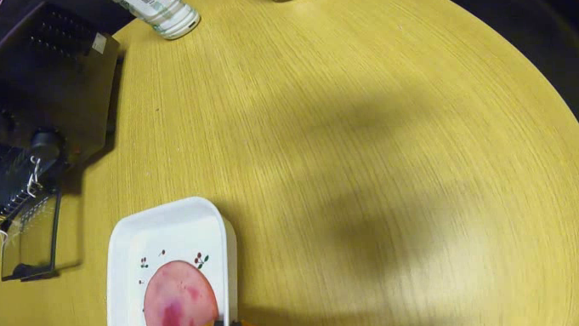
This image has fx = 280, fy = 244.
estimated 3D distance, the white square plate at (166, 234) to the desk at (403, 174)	180 millimetres.
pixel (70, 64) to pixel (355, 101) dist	318 millimetres.
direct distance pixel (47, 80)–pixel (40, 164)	120 millimetres.
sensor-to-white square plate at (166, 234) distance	191 millimetres.
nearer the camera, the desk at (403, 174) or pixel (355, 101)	The desk at (403, 174).
